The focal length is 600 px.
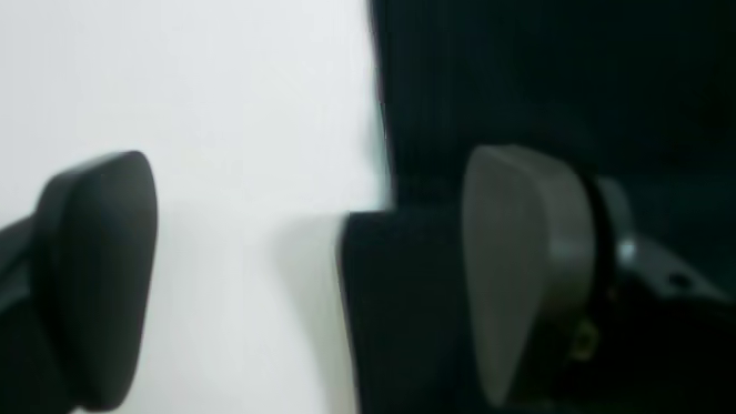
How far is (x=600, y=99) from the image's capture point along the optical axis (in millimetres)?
204

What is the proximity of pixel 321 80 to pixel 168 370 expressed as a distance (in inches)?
5.69

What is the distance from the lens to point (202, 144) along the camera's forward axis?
25.9 centimetres

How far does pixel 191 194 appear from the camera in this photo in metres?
0.260

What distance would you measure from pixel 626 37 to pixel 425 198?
8.4 centimetres

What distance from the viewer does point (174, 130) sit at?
0.262 meters

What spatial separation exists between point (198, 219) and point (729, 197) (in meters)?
0.197

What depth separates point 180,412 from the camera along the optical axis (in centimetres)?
26.3

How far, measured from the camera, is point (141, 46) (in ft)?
0.875

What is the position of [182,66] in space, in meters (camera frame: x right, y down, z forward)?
(-0.081, -0.062, 0.261)

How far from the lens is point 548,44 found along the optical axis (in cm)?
21.0

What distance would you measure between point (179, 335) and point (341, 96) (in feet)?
0.418

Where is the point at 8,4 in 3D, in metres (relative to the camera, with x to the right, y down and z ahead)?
(-0.178, -0.100, 0.289)

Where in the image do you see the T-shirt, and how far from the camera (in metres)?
[714,40], 0.193 metres

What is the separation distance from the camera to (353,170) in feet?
0.780
